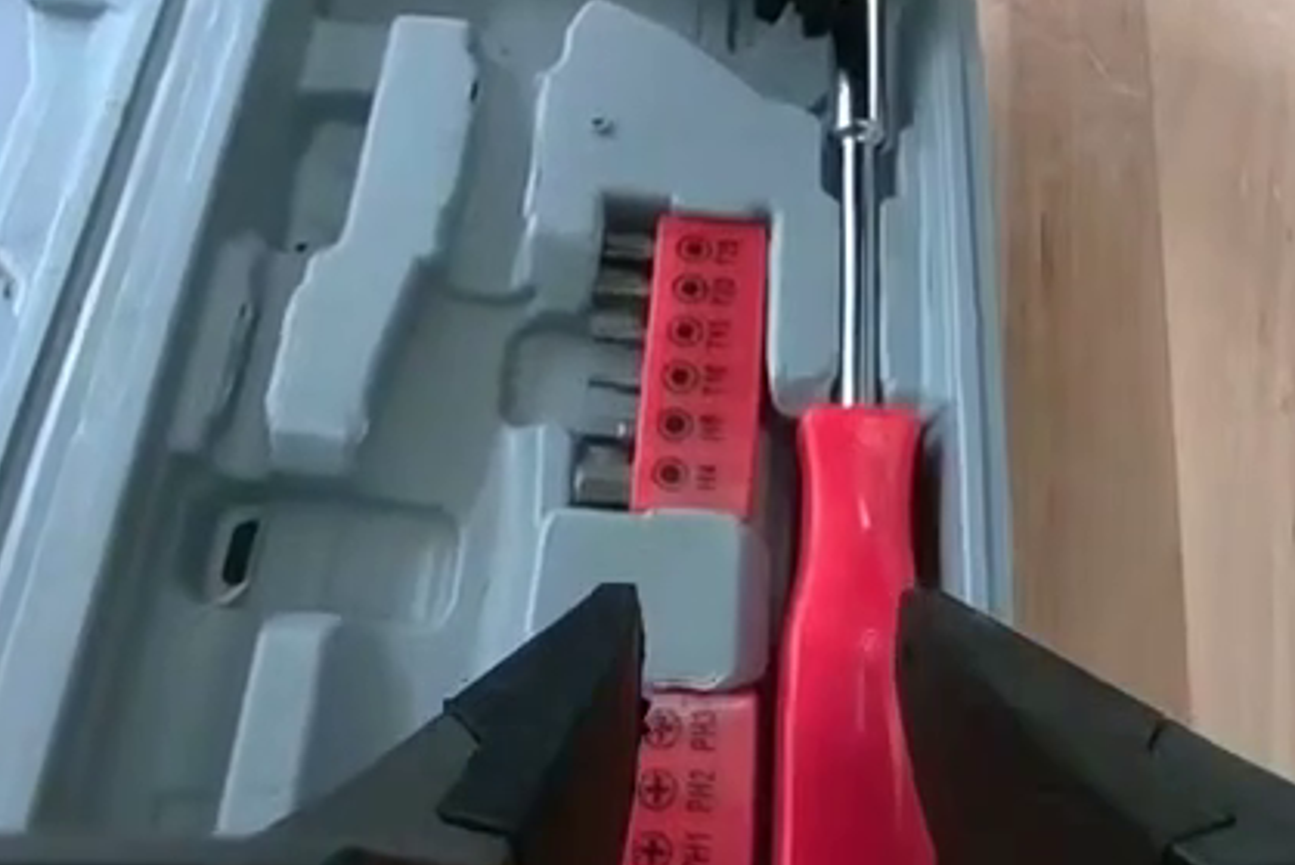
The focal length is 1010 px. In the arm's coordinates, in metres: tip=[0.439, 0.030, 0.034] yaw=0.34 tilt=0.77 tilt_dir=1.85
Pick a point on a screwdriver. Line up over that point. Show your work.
Screwdriver: pixel (844, 634)
Where the gripper would land: (751, 662)
Gap right in the picture ≈ 0.011 m
Gap up in the picture ≈ 0.002 m
Picture right, in the arm's axes = (cos(yaw), sin(yaw)) = (cos(0.34), sin(0.34)) = (0.943, 0.333)
Picture up, in the arm's axes = (-sin(yaw), cos(yaw)) = (-0.333, 0.943)
Move = gap right * picture right + gap up * picture up = 0.011 * (0.943, 0.333) + 0.002 * (-0.333, 0.943) = (0.010, 0.006) m
Goal = tip + move = (0.439, 0.030) + (0.010, 0.006) = (0.449, 0.036) m
Distance to move = sqrt(0.010^2 + 0.006^2) = 0.012 m
Lined up to begin with (within 0.02 m)? 0.012 < 0.02, so yes
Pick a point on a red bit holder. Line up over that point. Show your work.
Red bit holder: pixel (704, 354)
Where the gripper would land: (751, 662)
Gap right in the picture ≈ -0.005 m
Gap up in the picture ≈ 0.043 m
Picture right, in the arm's axes = (cos(yaw), sin(yaw)) = (cos(0.34), sin(0.34)) = (0.943, 0.333)
Picture up, in the arm's axes = (-sin(yaw), cos(yaw)) = (-0.333, 0.943)
Move = gap right * picture right + gap up * picture up = -0.005 * (0.943, 0.333) + 0.043 * (-0.333, 0.943) = (-0.019, 0.039) m
Goal = tip + move = (0.439, 0.030) + (-0.019, 0.039) = (0.420, 0.069) m
Distance to move = sqrt((-0.019)^2 + 0.039^2) = 0.043 m
Lined up to begin with (within 0.02 m)? 0.043 >= 0.02, so no
